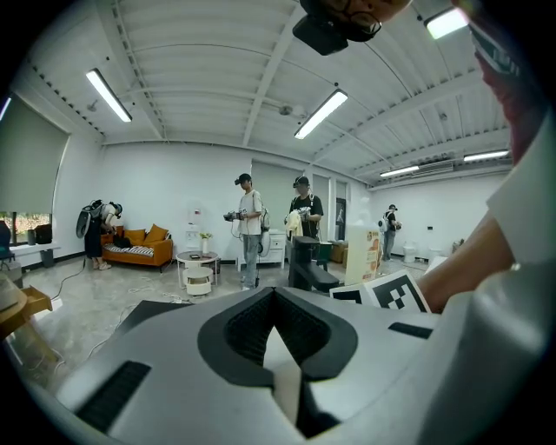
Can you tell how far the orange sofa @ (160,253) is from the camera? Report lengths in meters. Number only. 1.777
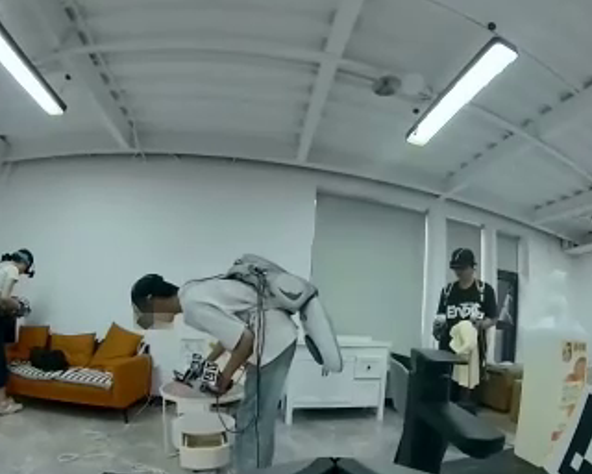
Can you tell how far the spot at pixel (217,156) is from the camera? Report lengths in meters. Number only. 3.093
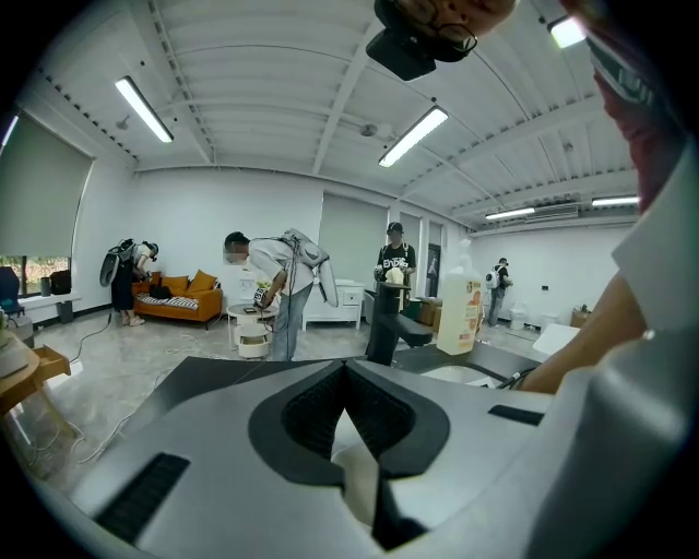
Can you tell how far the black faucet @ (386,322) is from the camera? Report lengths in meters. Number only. 0.253
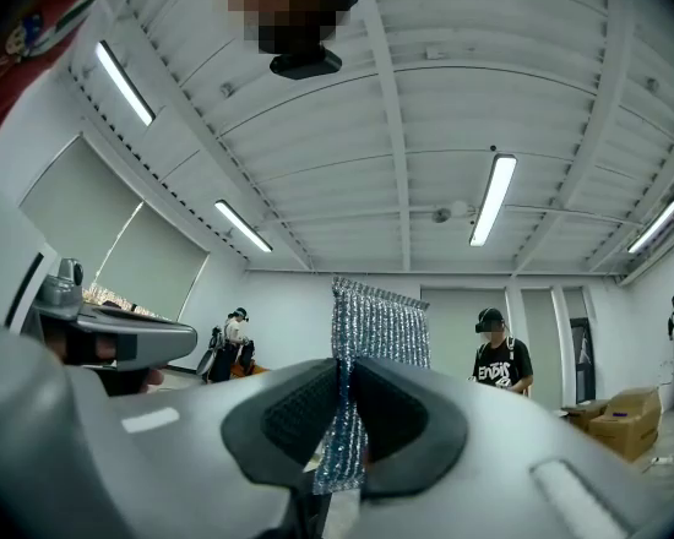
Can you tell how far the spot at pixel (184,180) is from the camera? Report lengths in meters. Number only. 2.128
